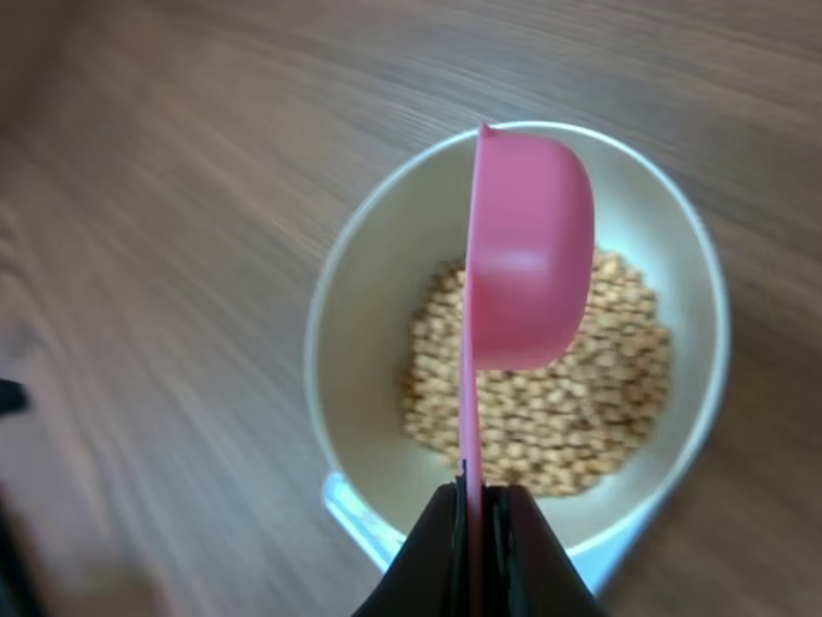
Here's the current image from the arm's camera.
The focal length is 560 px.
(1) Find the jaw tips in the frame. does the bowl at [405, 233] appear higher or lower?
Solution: In the frame, the bowl at [405, 233] appears higher than the jaw tips.
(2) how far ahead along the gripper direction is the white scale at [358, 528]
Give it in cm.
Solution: Approximately 15.9 centimetres.
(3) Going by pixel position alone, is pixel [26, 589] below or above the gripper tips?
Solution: In the shot, pixel [26, 589] is below the gripper tips.
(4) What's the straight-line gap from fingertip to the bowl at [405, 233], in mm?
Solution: I'd put it at 182 millimetres.
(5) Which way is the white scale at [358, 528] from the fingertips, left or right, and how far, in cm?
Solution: It's 7.1 centimetres to the left.
